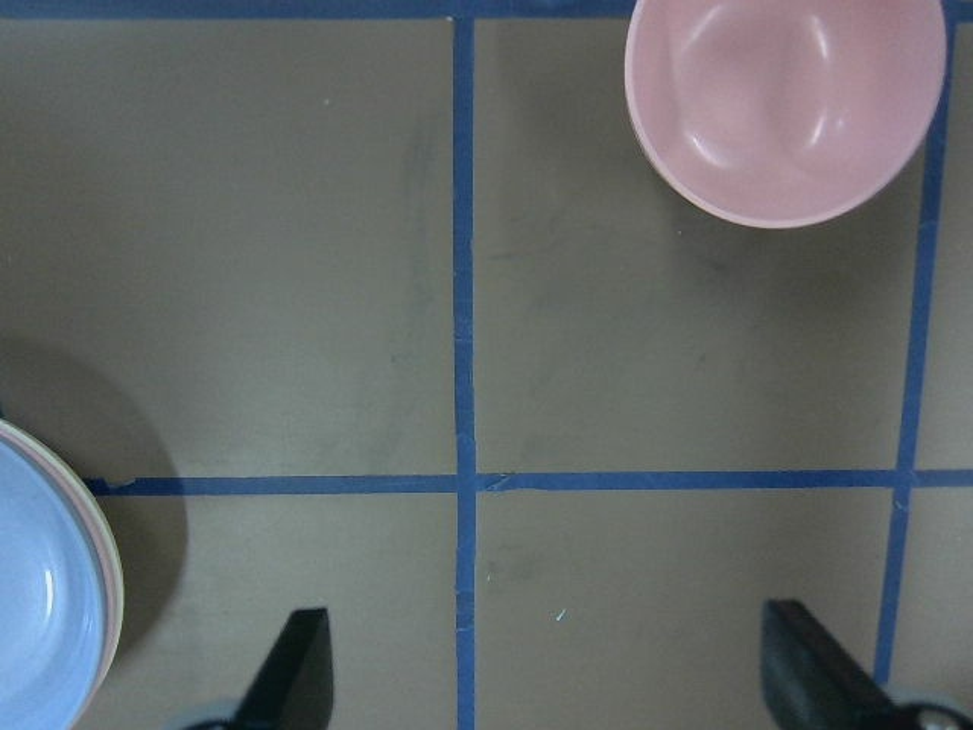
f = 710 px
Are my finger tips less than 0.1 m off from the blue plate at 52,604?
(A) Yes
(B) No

(B) No

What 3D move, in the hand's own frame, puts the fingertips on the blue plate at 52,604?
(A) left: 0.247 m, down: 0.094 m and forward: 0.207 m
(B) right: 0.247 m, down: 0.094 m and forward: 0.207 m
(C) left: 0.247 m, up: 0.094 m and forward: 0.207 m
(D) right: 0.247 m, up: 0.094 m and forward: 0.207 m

(A) left: 0.247 m, down: 0.094 m and forward: 0.207 m

